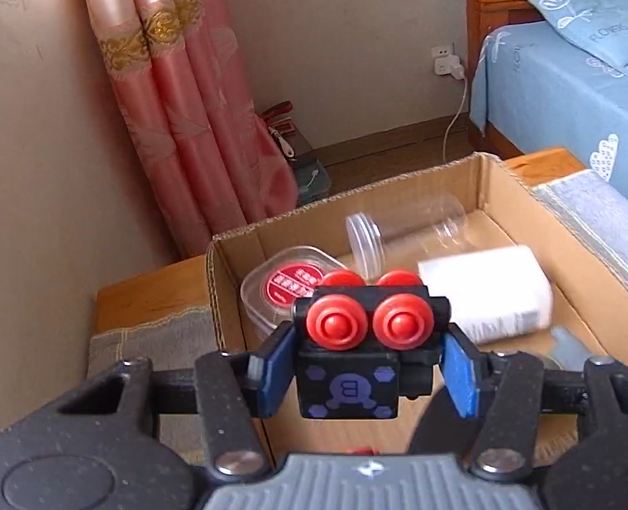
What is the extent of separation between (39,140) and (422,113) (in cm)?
132.2

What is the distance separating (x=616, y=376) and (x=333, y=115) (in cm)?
140.9

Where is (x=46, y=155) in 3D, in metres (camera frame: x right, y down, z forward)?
(-0.286, -0.098, 0.402)

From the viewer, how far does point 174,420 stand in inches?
12.37

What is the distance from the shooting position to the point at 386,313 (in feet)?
0.439

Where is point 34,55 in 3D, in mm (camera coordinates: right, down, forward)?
(-321, -211, 389)

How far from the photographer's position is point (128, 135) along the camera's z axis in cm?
69.7

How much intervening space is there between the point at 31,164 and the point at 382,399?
0.399 meters

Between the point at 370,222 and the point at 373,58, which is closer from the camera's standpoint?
the point at 370,222

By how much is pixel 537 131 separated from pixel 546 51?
21.6 centimetres

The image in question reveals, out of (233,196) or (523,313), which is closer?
(523,313)

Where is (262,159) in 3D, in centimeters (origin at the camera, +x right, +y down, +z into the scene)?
(-13.1, -23.7, 109.2)

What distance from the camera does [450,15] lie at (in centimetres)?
123.8

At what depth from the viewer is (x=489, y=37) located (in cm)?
109.3

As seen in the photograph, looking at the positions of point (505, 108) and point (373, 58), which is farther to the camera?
point (373, 58)

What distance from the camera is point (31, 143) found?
37.2cm

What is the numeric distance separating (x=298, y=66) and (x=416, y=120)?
474 millimetres

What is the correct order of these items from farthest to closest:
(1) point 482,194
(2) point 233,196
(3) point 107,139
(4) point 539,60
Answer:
(4) point 539,60 > (2) point 233,196 > (3) point 107,139 > (1) point 482,194

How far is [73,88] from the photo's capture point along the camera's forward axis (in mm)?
494

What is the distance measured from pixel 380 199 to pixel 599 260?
0.594 feet

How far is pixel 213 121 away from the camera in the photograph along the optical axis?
716mm

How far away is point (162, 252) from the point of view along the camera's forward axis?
0.748 m

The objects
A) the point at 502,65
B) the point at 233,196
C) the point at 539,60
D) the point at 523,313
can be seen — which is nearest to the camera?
the point at 523,313
